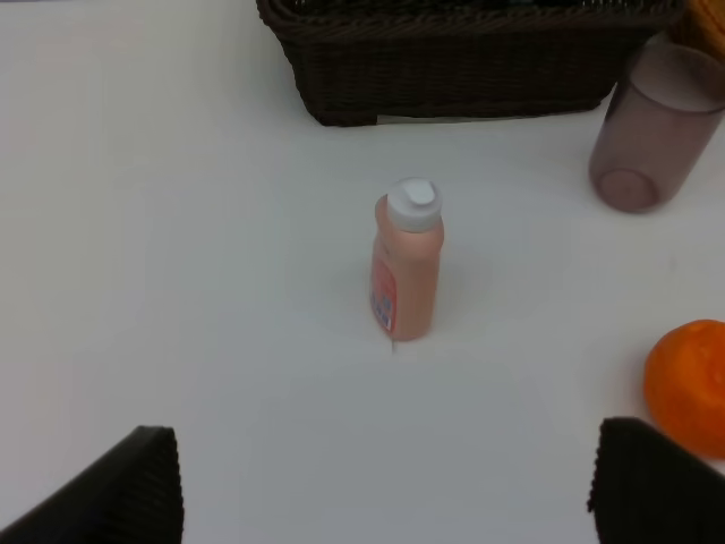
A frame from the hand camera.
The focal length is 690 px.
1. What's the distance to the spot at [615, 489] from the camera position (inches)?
About 4.3 inches
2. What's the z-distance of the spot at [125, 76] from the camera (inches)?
About 22.0 inches
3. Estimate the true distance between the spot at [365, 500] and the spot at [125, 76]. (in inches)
About 15.3 inches
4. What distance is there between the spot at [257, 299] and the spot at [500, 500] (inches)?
About 7.4 inches
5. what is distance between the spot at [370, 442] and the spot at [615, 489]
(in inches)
About 11.2 inches
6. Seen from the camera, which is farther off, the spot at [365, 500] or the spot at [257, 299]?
The spot at [257, 299]
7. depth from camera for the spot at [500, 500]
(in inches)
About 14.5 inches
